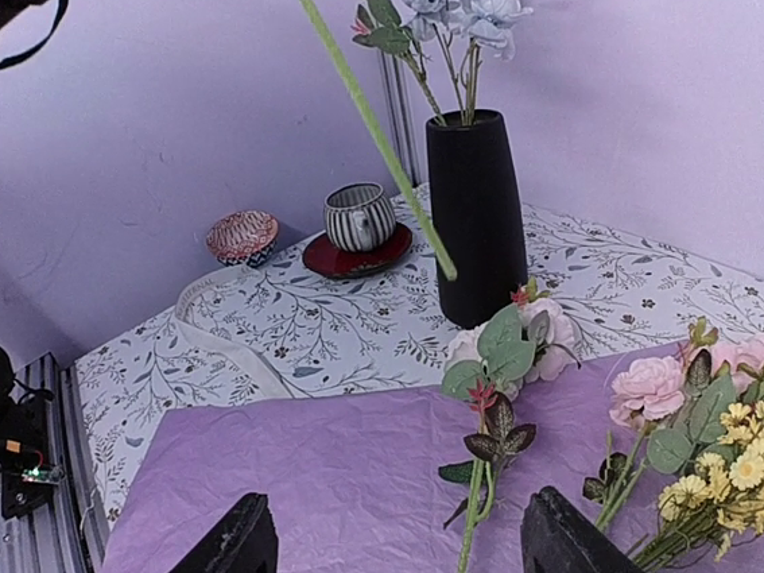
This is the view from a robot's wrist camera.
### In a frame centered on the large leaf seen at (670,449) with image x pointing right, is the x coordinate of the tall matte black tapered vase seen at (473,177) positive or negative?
Negative.

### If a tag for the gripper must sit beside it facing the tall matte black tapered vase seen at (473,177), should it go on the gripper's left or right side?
Right.

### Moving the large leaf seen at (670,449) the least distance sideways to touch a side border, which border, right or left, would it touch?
Right.

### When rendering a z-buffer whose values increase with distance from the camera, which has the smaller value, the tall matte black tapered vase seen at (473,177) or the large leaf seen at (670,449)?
The large leaf.

